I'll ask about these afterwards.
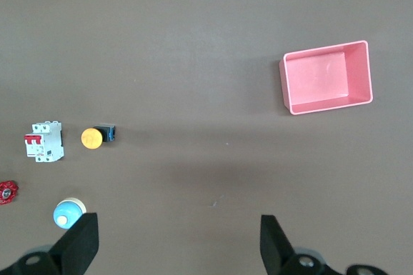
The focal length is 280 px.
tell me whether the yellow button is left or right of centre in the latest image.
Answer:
Left.
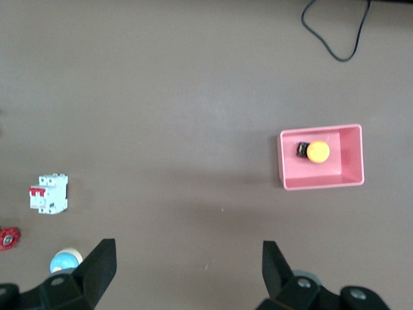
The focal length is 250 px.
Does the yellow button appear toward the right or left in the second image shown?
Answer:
Right.
